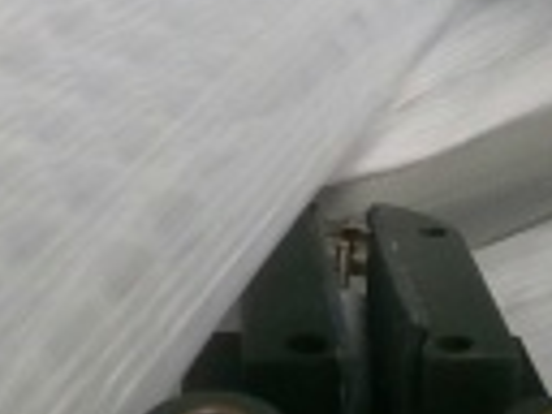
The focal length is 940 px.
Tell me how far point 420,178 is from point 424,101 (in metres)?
0.014

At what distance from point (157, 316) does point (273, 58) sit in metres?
0.047

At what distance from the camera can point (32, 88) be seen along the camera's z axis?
0.416 feet

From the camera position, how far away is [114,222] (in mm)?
124

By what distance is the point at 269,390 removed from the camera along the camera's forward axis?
8.4cm

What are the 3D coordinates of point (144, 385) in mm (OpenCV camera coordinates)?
(-17, 23, 117)

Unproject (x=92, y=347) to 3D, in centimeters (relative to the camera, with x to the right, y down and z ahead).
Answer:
(-2.3, 1.8, 11.6)

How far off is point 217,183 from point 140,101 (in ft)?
0.052

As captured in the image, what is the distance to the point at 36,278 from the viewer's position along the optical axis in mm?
116

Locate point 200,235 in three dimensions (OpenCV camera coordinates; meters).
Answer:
(-0.010, 0.004, 0.124)

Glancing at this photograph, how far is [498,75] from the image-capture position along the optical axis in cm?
16.1

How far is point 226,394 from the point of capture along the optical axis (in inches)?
3.17

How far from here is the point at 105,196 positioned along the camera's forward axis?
125 mm

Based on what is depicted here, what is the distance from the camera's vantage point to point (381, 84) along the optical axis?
149 mm

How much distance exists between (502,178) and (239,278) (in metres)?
0.053

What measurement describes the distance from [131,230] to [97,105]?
19 mm

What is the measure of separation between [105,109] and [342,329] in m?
0.056

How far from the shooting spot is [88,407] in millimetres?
113
